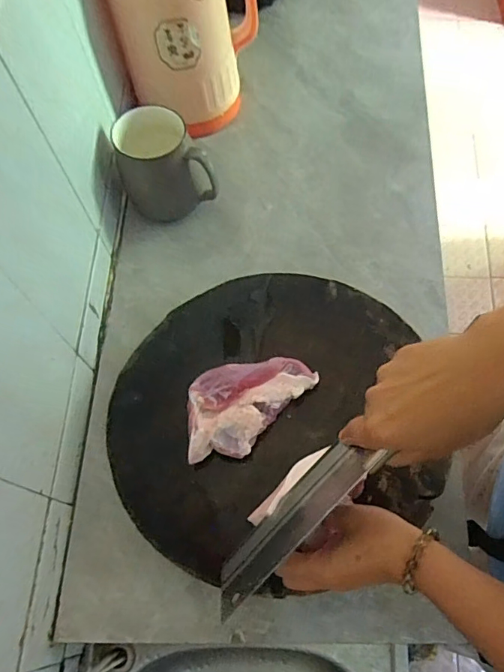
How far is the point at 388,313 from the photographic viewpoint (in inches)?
20.12

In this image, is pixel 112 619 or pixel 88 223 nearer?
pixel 112 619

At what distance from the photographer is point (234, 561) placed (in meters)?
0.359

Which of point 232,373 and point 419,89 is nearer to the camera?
point 232,373

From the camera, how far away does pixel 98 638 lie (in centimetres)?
40.8

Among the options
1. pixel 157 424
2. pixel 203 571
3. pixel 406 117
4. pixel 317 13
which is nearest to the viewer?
pixel 203 571

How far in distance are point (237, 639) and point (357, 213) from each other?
1.693 feet

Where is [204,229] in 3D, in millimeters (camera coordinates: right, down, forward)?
(-52, -118, 640)

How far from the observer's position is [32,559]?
403 mm

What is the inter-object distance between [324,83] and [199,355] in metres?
0.473

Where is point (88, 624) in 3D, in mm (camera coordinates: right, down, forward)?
(-155, 275, 416)

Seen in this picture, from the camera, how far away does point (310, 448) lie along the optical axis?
0.443 m

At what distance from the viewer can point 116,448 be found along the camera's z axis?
0.462 m

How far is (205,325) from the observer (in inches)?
20.48

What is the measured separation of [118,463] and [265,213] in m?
0.363

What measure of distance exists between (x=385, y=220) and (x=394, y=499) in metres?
0.367

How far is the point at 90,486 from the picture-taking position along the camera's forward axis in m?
0.482

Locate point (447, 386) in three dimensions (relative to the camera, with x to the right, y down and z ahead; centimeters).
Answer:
(11.6, 3.2, 26.3)

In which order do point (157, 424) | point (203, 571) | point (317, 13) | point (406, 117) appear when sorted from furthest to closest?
point (317, 13), point (406, 117), point (157, 424), point (203, 571)

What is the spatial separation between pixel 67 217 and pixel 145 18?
0.247 m

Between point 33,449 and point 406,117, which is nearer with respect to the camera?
point 33,449

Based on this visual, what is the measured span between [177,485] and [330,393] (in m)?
0.178

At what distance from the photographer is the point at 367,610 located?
0.389 meters
